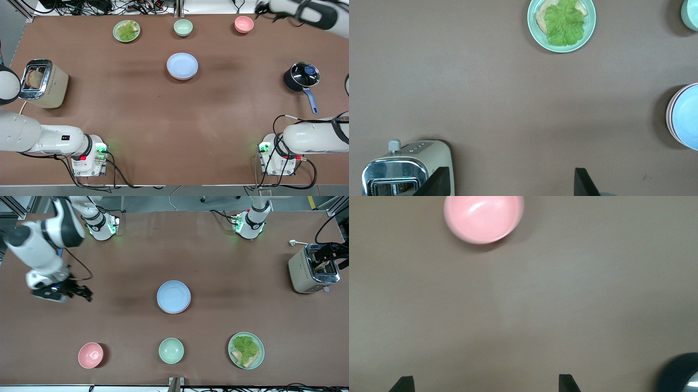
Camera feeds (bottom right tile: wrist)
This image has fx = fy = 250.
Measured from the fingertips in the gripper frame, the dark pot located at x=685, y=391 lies 28.8cm to the right, 11.6cm down and 18.8cm forward.
